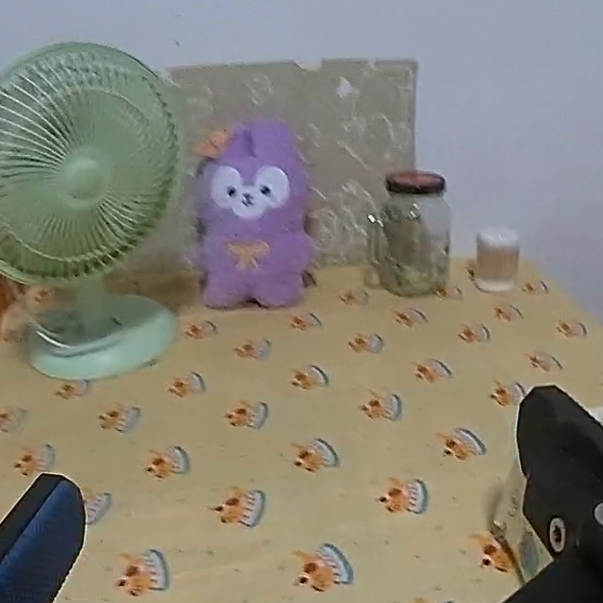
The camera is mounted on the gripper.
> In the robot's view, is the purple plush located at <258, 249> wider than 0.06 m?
Yes
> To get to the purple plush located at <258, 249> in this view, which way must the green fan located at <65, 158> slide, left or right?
Right
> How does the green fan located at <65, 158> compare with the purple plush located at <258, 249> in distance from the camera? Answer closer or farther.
Closer
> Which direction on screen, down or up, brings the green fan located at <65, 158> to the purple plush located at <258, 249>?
Down
